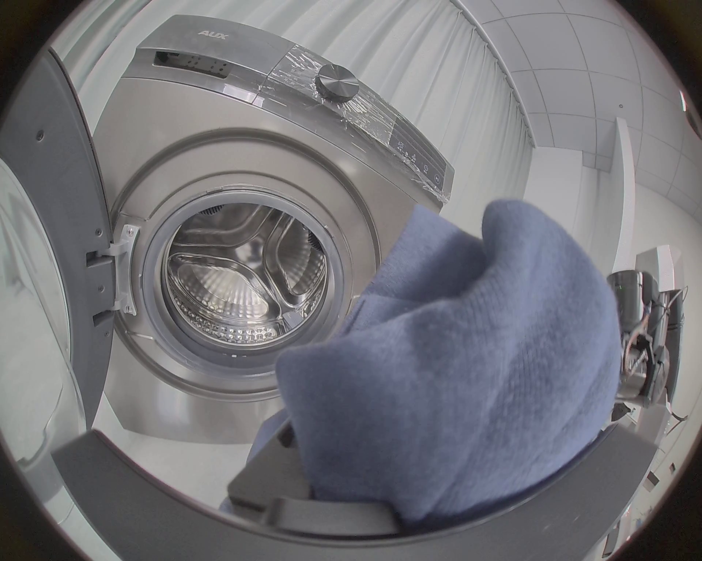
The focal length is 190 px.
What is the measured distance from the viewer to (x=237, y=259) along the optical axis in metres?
0.488

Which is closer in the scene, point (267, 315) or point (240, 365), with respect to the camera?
point (240, 365)

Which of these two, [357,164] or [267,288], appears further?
[267,288]

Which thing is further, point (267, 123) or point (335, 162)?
point (335, 162)

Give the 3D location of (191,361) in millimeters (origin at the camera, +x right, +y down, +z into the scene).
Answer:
(-266, 137, 243)

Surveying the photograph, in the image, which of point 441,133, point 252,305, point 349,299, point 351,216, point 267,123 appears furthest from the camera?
point 441,133

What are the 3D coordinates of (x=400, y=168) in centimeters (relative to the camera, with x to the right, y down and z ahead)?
(8.0, -18.0, 27.4)

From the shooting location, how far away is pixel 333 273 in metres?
0.306

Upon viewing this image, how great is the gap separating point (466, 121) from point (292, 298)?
1.514 meters

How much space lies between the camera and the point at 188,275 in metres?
0.422

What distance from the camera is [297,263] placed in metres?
0.588

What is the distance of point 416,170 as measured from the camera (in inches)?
11.07

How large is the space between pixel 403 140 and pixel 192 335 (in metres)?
0.501

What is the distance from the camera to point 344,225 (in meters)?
0.286

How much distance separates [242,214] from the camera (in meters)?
0.439

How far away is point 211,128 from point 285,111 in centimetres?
9.1

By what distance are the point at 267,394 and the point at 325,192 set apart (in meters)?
0.396

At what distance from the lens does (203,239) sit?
42.2cm

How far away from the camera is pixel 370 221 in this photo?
29.7 centimetres

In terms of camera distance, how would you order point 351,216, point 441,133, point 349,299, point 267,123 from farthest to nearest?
1. point 441,133
2. point 349,299
3. point 351,216
4. point 267,123

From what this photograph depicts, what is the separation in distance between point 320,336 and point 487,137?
5.981 ft

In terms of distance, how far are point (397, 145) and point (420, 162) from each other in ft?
0.189

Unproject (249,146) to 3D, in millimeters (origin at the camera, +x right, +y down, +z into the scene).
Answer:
(-123, -163, 186)
